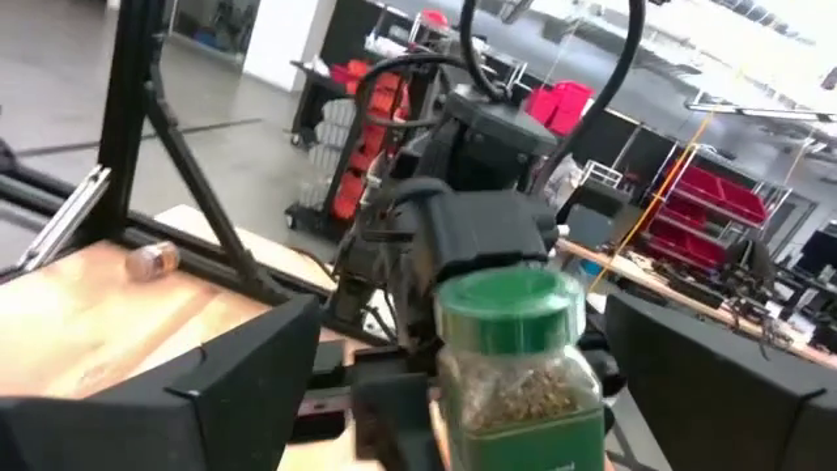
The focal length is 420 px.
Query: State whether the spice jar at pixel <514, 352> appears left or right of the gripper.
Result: right
